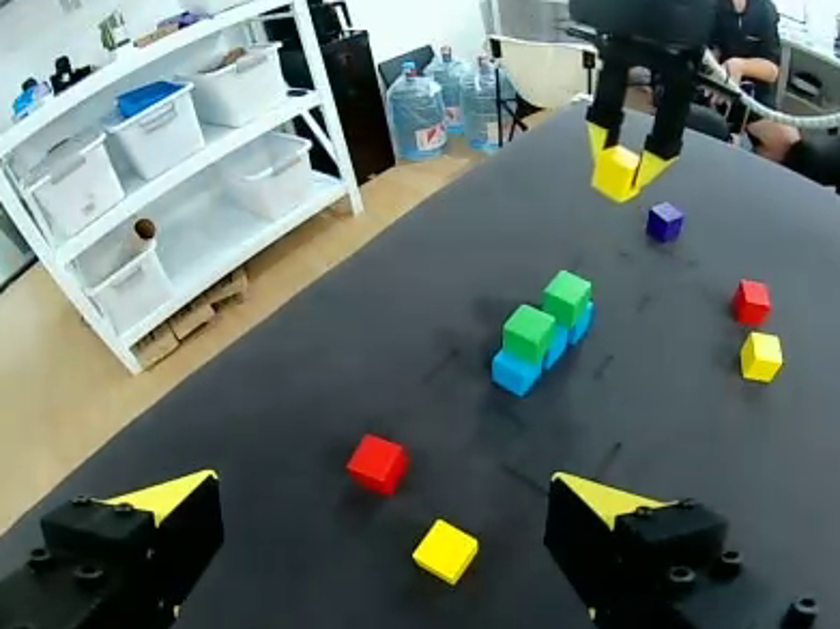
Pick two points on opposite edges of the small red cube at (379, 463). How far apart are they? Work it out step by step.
Real size ≈ 3.9 cm
Endpoints: (354, 451), (402, 475)
Apparent size = √((402 - 354)² + (475 - 451)²) = 54 px
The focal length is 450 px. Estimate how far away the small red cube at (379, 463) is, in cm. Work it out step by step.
Distance = focal length × real size / apparent size = 450 × 3.9 / 54 = 32.5 cm
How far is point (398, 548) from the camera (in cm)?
28.6
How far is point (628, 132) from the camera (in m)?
0.62
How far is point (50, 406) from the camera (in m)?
1.45
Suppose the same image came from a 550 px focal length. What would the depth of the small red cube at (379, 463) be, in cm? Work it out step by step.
Distance = focal length × real size / apparent size = 550 × 3.9 / 54 = 39.7 cm
